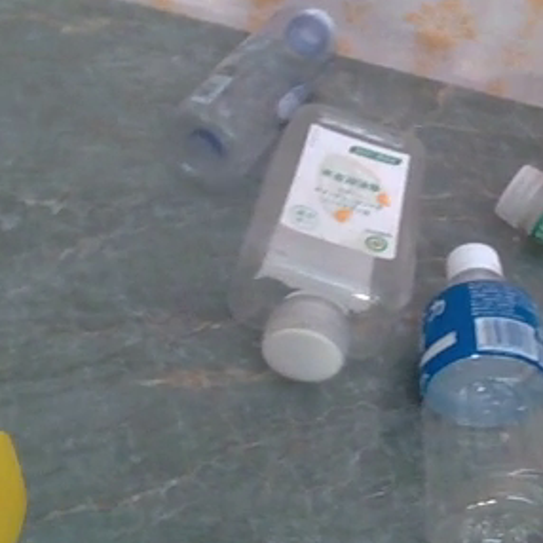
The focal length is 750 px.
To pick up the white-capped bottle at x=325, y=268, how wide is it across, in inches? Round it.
3
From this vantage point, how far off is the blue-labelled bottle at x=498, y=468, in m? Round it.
0.30
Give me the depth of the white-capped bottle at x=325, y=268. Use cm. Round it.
35
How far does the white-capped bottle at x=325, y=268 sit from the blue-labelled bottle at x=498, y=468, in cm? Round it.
12
